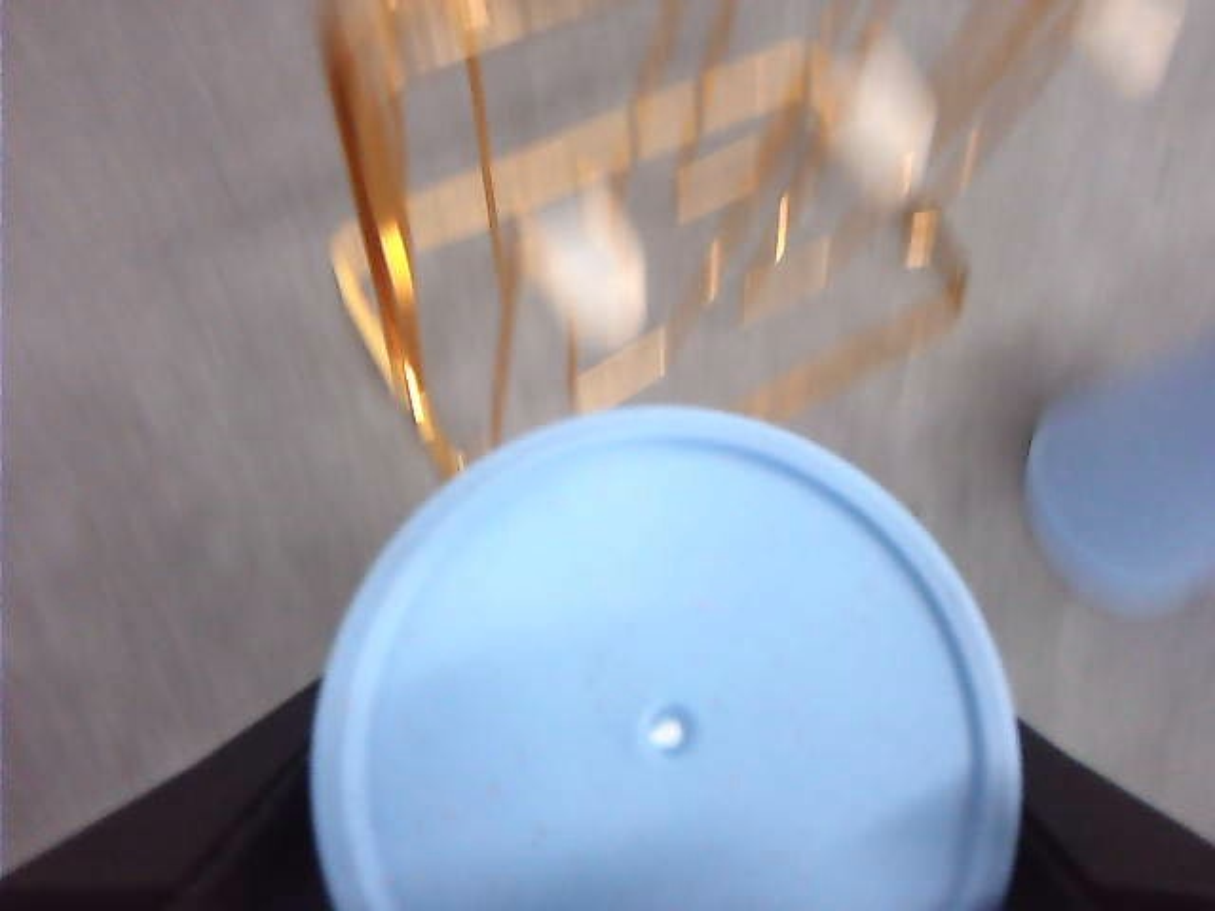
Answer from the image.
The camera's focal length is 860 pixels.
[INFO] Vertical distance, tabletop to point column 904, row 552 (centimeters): 23.7
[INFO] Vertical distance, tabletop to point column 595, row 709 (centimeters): 23.3
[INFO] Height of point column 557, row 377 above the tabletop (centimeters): 0.0
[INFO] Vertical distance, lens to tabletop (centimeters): 30.8
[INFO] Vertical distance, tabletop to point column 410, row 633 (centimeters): 23.3
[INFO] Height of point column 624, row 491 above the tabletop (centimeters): 23.5
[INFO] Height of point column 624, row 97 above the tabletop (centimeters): 0.0
